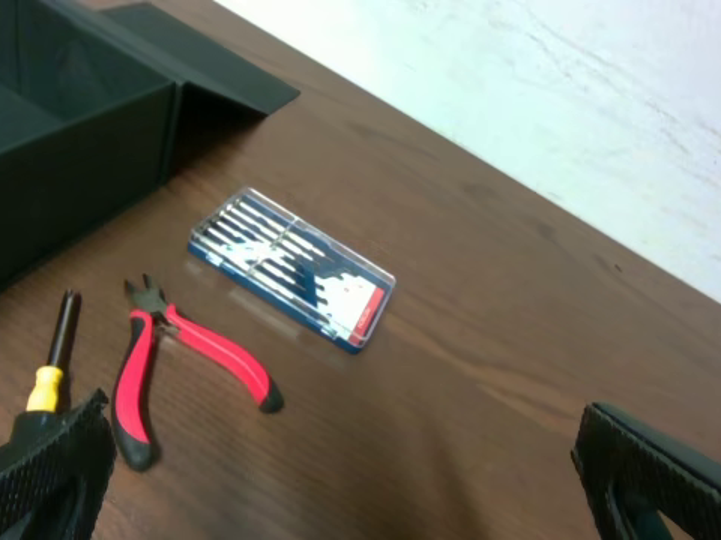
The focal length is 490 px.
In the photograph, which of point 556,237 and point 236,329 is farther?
point 556,237

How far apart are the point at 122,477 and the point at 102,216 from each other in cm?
15.6

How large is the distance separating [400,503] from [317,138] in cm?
33.5

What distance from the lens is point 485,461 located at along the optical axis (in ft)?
0.963

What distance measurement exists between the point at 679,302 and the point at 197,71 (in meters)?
0.567

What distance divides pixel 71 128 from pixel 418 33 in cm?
43.7

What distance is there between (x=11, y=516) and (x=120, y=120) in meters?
0.235

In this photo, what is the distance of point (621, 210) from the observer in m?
0.585

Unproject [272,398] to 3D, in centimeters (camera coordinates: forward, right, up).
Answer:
(25.5, -4.6, -6.8)

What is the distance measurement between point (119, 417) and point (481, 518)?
0.635ft

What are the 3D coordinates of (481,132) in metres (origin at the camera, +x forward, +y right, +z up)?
(0.589, 0.144, 0.165)

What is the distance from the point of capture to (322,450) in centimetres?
25.4

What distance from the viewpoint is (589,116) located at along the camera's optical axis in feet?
1.774

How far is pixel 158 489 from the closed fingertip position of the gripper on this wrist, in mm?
154

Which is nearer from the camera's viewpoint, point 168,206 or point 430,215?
point 168,206

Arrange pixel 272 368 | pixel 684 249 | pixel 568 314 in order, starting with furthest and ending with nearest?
pixel 684 249 → pixel 568 314 → pixel 272 368

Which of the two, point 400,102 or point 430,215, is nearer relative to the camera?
point 430,215

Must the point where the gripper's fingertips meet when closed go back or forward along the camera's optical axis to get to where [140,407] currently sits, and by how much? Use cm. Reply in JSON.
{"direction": "forward", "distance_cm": 13.3}

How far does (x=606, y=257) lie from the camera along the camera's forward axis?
1.826 ft

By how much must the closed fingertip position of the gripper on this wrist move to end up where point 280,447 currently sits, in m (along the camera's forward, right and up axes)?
(0.150, -0.036, -0.056)

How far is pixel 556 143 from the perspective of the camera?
0.568m

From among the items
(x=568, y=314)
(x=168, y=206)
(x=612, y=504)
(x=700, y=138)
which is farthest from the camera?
(x=700, y=138)

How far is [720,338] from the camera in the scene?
1.759ft

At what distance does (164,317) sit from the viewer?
0.260 m

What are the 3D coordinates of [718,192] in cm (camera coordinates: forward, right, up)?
(54.1, 38.8, 8.4)

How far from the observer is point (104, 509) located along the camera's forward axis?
19.5 centimetres

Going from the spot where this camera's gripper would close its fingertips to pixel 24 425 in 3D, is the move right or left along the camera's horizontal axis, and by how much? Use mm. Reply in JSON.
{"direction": "left", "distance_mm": 134}
